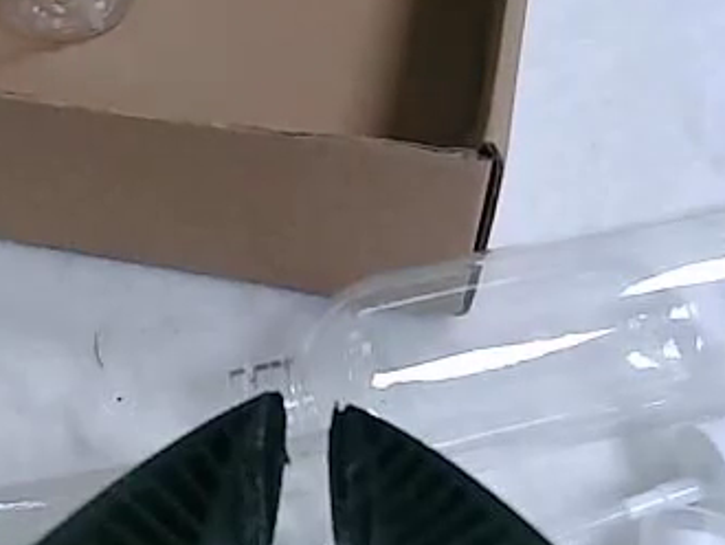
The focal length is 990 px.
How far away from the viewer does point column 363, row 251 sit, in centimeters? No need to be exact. I'd estimate 21 cm.
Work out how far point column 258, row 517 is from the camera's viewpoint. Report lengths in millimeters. 127 mm or so.
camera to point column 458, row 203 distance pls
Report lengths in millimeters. Roughly 189 mm from the viewpoint.
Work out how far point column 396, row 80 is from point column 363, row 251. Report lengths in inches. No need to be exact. It's about 3 in.
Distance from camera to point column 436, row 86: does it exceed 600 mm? No
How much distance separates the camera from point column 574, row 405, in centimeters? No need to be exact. Its depth is about 21 cm.
